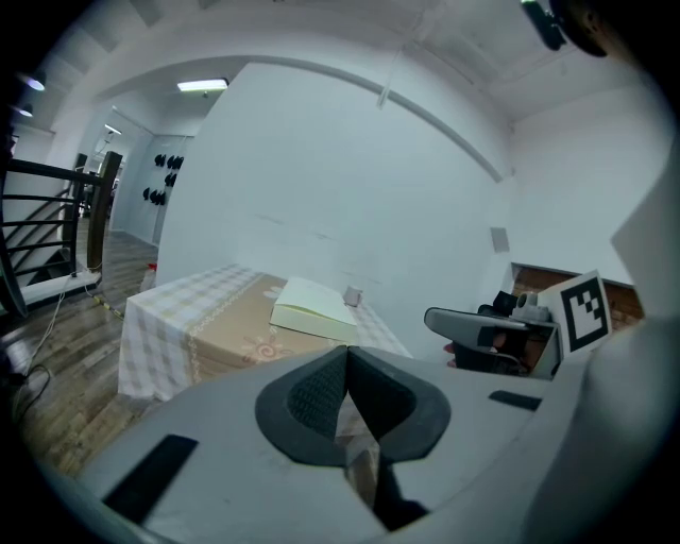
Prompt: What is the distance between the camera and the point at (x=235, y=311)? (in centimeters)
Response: Around 37.7cm.

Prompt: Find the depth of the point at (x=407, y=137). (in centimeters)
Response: I'd say 81.5cm.

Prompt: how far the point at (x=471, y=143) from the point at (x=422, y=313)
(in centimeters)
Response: About 137.3cm apart.

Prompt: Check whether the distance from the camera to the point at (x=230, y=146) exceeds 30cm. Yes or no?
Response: yes

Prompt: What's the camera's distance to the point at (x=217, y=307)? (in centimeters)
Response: About 35.8cm from the camera.

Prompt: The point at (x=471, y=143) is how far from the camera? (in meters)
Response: Somewhere near 0.839m.

